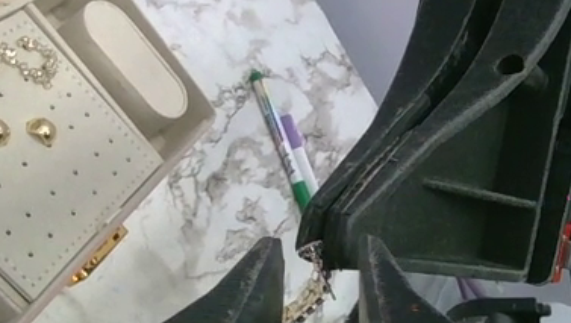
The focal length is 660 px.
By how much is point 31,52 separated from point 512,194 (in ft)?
0.740

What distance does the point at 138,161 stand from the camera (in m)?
0.330

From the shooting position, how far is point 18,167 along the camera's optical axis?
0.283 meters

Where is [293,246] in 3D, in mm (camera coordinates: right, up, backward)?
(7, -67, -522)

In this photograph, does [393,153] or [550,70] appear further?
[550,70]

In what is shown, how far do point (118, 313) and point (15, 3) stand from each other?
0.177 m

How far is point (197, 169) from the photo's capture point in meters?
0.477

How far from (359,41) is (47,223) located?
0.515 metres

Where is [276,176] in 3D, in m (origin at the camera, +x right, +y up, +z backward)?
(-0.006, -0.012, -0.541)

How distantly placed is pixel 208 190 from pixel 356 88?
11.28 inches

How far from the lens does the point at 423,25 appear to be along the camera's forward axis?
21.1 centimetres

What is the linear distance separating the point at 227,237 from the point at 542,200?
305 mm

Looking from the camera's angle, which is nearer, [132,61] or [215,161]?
[132,61]

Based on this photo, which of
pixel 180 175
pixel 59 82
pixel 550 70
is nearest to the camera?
pixel 550 70

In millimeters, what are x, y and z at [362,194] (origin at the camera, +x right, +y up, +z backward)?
(19, -8, -157)

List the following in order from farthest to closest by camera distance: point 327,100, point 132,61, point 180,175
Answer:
point 327,100 > point 180,175 > point 132,61

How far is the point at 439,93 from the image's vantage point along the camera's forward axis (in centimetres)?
19.2

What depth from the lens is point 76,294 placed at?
1.209 ft

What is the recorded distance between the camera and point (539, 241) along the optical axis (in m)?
0.198

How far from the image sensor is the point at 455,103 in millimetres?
179

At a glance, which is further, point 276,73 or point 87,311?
point 276,73

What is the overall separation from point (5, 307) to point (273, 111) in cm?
33.3

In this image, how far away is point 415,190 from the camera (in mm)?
171
